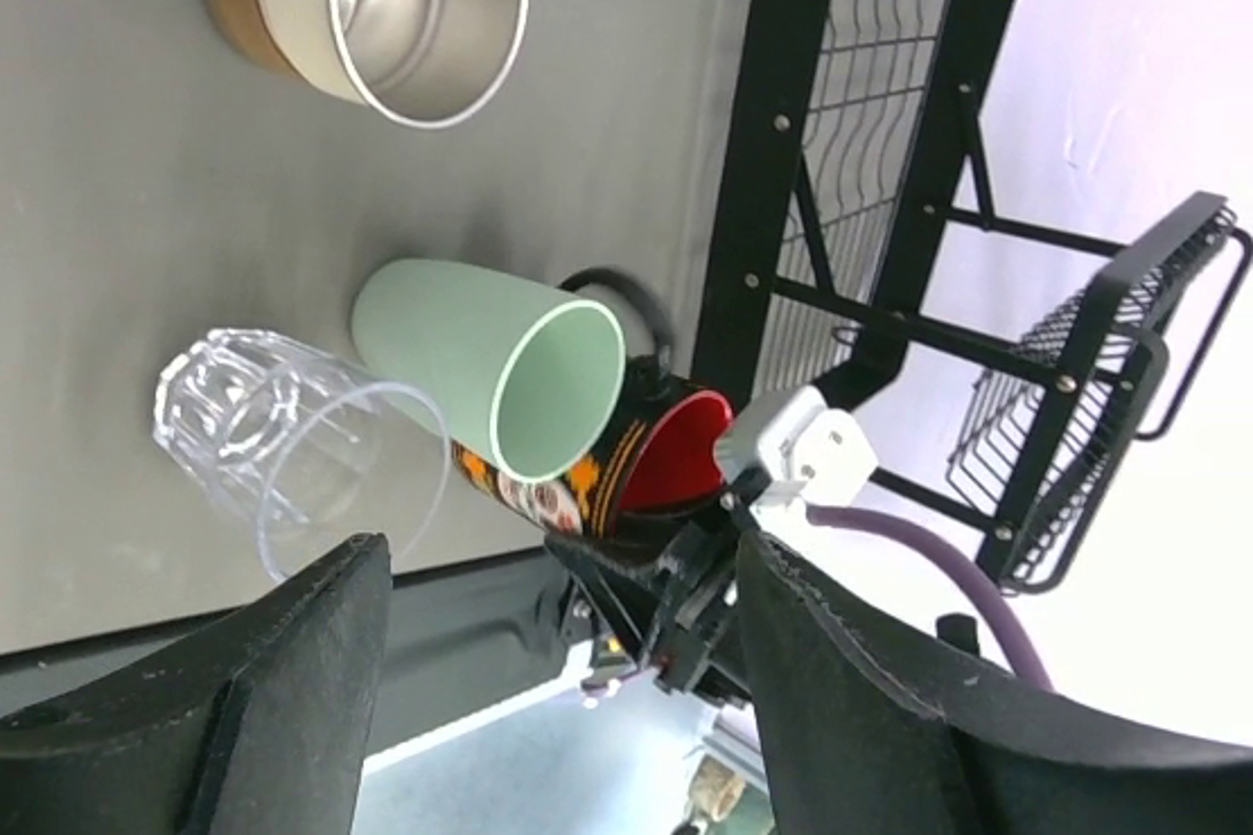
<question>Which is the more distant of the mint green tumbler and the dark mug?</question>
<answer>The dark mug is more distant.</answer>
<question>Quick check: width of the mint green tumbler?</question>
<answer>About 6.2 centimetres.</answer>
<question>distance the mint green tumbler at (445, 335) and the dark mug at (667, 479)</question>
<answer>Roughly 17.3 centimetres.</answer>
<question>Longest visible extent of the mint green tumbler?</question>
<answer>Probably 12.0 centimetres.</answer>
